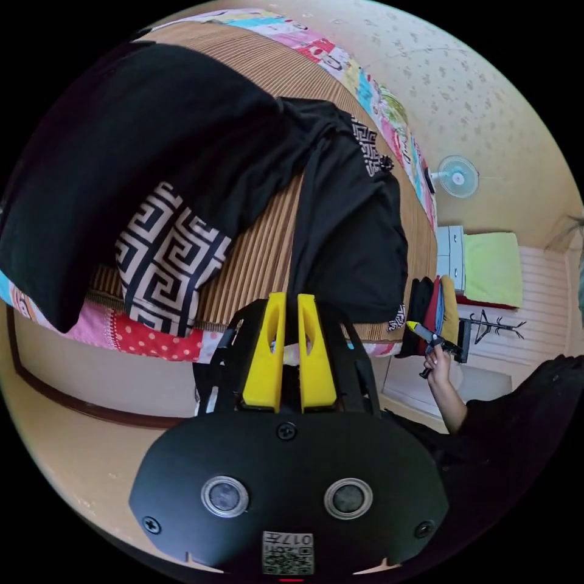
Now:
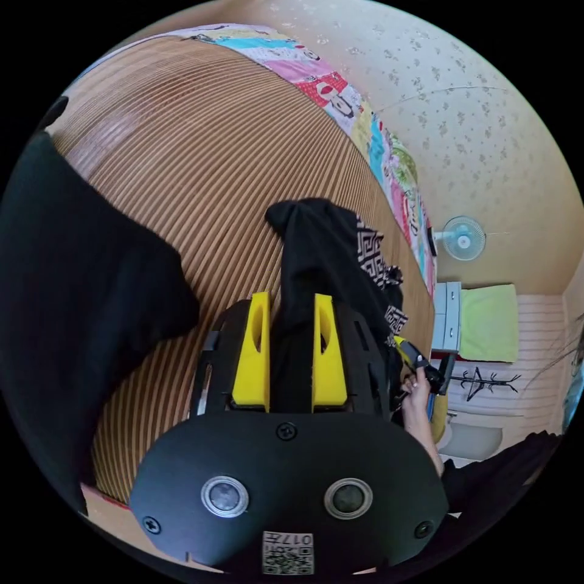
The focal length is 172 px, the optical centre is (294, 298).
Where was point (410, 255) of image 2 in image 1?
[403, 174]
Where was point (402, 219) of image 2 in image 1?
[394, 148]
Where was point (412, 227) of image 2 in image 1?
[405, 156]
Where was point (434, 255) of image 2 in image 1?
[432, 192]
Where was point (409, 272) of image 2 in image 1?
[403, 186]
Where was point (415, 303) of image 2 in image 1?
[413, 215]
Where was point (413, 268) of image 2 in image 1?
[408, 187]
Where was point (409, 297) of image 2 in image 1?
[406, 206]
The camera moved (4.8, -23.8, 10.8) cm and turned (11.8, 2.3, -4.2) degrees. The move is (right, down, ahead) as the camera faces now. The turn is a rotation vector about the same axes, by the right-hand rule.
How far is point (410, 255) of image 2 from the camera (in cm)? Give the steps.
Match in image 1: (403, 174)
Lens distortion: too large to triangulate
Estimated depth ≈ 61.7 cm
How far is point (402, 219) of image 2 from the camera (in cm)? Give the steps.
Match in image 1: (394, 148)
Lens distortion: too large to triangulate
Estimated depth ≈ 58.5 cm
